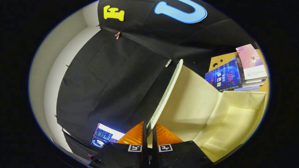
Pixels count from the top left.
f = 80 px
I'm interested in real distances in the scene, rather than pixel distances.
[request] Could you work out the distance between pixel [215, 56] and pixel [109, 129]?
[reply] 1233 mm.
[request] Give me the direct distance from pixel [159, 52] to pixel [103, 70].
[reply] 660 mm.
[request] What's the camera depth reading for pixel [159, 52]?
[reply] 877 mm.
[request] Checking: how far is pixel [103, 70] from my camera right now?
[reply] 786 mm.
